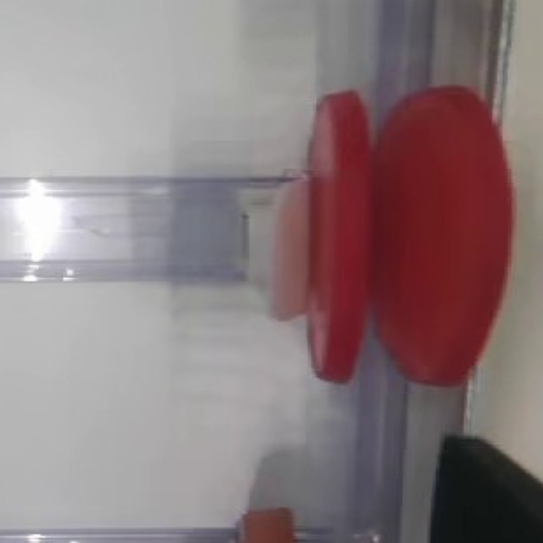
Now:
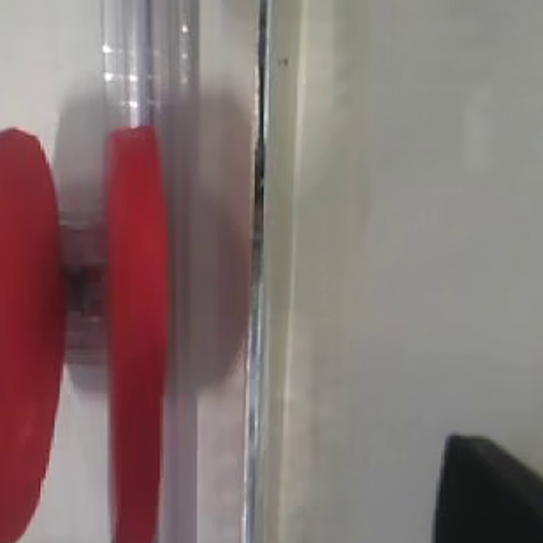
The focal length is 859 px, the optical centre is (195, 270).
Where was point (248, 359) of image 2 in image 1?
hidden
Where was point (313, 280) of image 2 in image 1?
hidden
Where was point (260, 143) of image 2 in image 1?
hidden
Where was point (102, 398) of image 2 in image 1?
hidden
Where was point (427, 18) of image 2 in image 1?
out of view
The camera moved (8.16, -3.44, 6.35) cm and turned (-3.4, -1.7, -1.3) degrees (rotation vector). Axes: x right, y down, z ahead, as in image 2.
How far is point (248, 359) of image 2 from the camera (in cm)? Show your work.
In image 1: hidden, so can't triangulate
Depth by eye ≈ 22.0 cm
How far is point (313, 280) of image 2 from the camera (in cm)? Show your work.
In image 1: hidden, so can't triangulate
Depth by eye ≈ 21.4 cm
